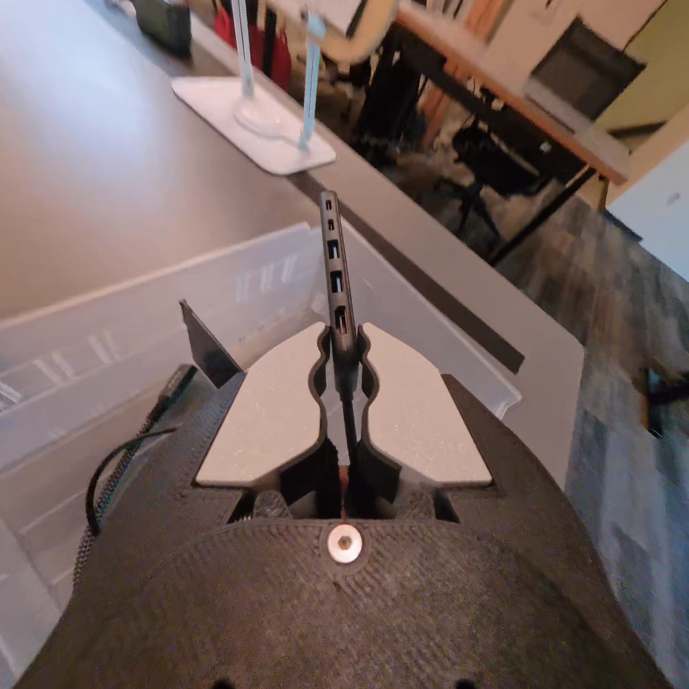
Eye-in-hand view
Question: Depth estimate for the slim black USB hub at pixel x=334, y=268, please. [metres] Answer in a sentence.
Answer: The range from the camera to the slim black USB hub at pixel x=334, y=268 is 0.138 m.

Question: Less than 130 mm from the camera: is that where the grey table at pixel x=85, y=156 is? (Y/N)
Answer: N

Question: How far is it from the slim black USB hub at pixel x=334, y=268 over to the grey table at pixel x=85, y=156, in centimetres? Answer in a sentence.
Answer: The Euclidean distance from the slim black USB hub at pixel x=334, y=268 to the grey table at pixel x=85, y=156 measures 36.1 cm.

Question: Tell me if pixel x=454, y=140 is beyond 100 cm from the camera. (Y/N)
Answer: Y

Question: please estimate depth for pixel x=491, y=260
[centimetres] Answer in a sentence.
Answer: Looking through the camera, pixel x=491, y=260 is about 179.2 cm away.

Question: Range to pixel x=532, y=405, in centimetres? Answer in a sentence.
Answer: In camera coordinates, pixel x=532, y=405 has a depth of 37.2 cm.

